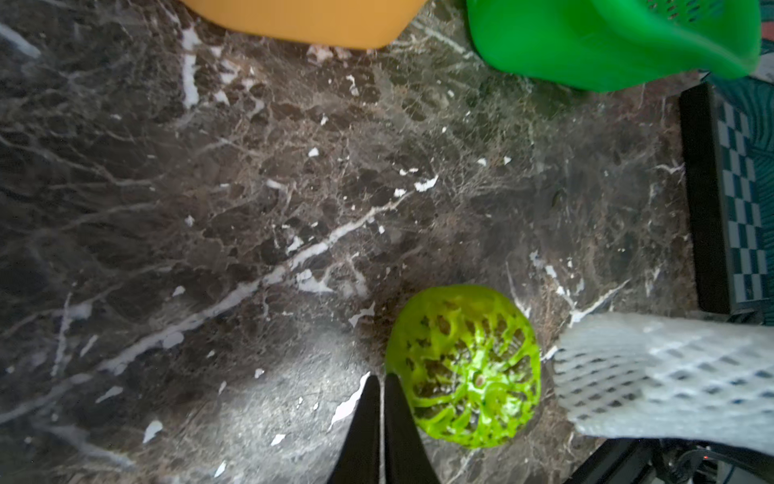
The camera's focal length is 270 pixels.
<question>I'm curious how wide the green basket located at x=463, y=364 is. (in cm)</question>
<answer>7.0 cm</answer>
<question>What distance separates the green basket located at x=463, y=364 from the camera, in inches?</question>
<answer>4.5 in</answer>
